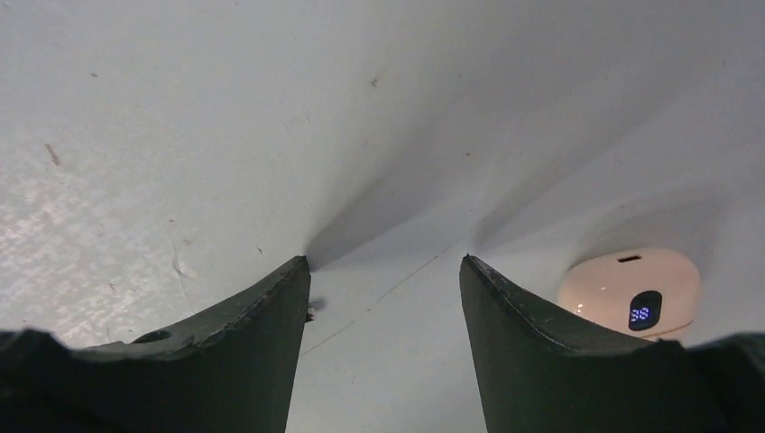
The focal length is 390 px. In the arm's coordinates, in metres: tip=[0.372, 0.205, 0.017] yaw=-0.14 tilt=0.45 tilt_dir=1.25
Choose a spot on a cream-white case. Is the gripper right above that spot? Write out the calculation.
Cream-white case: pixel (631, 293)
Where the gripper would land: (383, 256)
Offset right in the picture ≈ 0.092 m
Offset up in the picture ≈ -0.007 m
Picture right, in the arm's axes = (cos(yaw), sin(yaw)) = (cos(-0.14), sin(-0.14)) = (0.990, -0.140)
Picture up, in the arm's axes = (-sin(yaw), cos(yaw)) = (0.140, 0.990)
Move = offset right × picture right + offset up × picture up = 0.092 × (0.990, -0.140) + (-0.007) × (0.140, 0.990) = (0.090, -0.020) m
New position = tip + move = (0.372, 0.205) + (0.090, -0.020) = (0.462, 0.185) m
Length of the move = √(0.090² + (-0.020)²) = 0.092 m
Lined up (within 0.02 m)? 0.092 ≥ 0.02, so no
